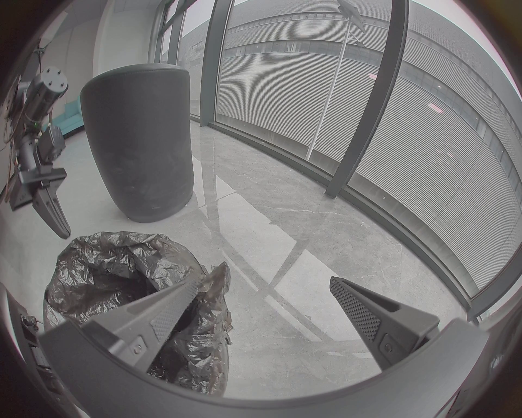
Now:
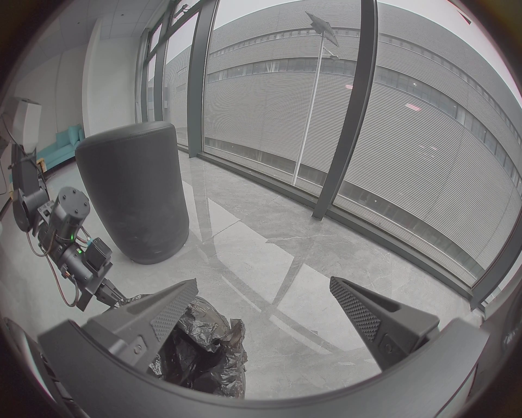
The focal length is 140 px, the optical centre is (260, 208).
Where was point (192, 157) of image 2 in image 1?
[203, 126]
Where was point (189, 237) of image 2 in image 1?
[191, 198]
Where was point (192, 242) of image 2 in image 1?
[194, 203]
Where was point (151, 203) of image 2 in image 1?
[153, 148]
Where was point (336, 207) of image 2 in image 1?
[350, 188]
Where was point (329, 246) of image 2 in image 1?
[341, 225]
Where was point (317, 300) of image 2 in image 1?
[326, 279]
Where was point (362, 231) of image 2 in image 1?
[375, 216]
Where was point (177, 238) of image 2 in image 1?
[178, 195]
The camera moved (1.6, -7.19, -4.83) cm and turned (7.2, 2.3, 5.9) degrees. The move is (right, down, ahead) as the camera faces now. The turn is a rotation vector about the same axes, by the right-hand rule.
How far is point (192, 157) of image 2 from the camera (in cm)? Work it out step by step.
Same point in image 1: (203, 126)
Lens distortion: too large to triangulate
Estimated depth ≈ 151.1 cm
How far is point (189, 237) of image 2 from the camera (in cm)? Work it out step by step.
Same point in image 1: (191, 198)
Lens distortion: too large to triangulate
Estimated depth ≈ 57.5 cm
